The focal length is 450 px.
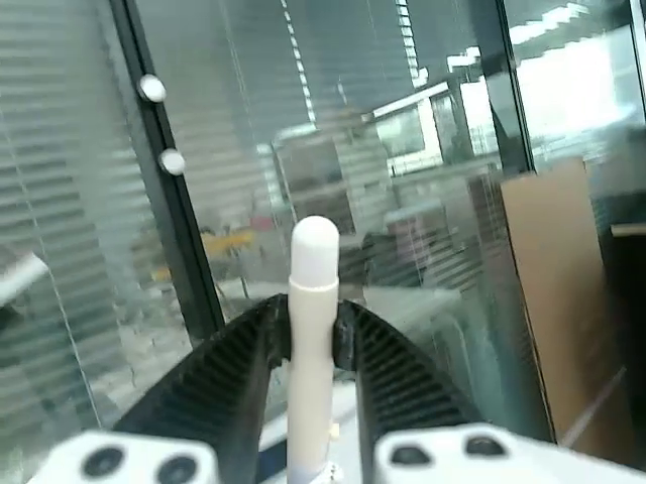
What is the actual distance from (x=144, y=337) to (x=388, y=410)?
69.8cm

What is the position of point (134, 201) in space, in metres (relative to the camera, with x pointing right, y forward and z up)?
(-0.305, 0.705, 0.063)

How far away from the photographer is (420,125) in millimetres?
1132

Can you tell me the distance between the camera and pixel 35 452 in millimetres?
620

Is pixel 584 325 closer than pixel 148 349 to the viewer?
No

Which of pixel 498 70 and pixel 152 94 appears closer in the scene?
pixel 152 94

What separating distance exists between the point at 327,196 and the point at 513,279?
68.5 cm

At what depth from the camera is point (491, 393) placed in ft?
4.040

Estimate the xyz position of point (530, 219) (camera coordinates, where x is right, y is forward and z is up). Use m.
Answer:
(0.590, 1.358, 0.068)

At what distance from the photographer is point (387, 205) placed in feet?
3.427

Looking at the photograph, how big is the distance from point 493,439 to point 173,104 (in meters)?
0.775

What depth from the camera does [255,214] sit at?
83.2 centimetres

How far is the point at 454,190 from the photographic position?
46.85 inches

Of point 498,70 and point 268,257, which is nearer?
point 268,257

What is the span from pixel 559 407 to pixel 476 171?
2.539 feet

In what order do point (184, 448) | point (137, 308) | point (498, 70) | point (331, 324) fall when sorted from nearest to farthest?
point (184, 448), point (331, 324), point (137, 308), point (498, 70)

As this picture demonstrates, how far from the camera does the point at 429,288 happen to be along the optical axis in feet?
3.642

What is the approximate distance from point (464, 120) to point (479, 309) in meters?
0.512

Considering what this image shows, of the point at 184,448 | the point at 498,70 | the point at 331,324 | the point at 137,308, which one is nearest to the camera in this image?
the point at 184,448

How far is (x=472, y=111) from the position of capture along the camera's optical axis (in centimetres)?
125.6

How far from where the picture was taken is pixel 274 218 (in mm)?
858

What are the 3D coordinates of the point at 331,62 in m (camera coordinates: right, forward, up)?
(-0.001, 0.966, 0.382)

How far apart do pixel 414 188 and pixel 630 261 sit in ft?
3.662
